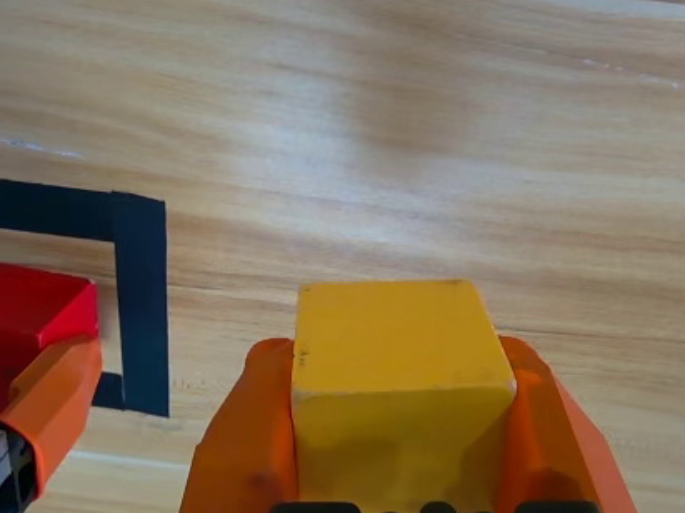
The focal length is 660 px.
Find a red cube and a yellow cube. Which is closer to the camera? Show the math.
Red cube: pixel (7, 312), depth ≈ 21.5 cm
Yellow cube: pixel (404, 390), depth ≈ 11.4 cm
Comparison: 11.4 < 21.5
Closer: yellow cube
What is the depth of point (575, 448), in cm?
10.5
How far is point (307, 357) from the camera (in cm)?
12.1
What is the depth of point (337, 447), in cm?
12.1
